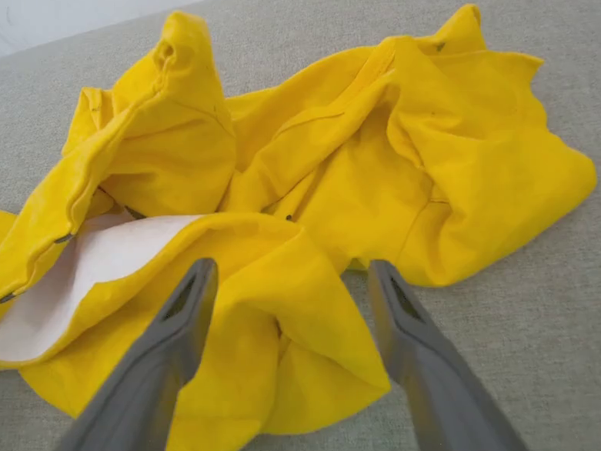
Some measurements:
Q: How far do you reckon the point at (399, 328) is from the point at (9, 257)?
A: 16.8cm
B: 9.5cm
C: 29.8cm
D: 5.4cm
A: A
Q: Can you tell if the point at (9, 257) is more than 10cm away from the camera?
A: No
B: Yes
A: B
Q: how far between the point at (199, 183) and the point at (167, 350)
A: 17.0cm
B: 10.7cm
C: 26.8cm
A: B
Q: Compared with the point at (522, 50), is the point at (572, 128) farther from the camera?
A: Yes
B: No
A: B
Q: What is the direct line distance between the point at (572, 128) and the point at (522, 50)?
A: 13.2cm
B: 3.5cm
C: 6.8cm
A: C
